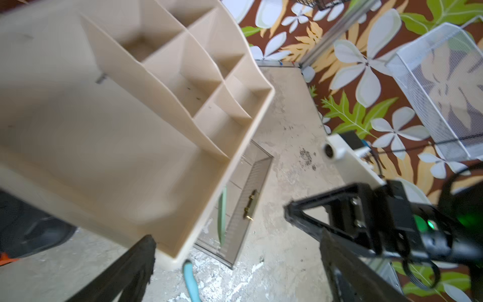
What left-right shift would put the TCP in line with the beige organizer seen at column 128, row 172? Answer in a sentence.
With respect to the gripper tips, the lateral displacement of the beige organizer is 9.2 centimeters to the left.

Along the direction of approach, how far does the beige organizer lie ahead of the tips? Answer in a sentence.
The beige organizer lies ahead of the gripper tips, along the gripper axis, by 5.4 centimeters.

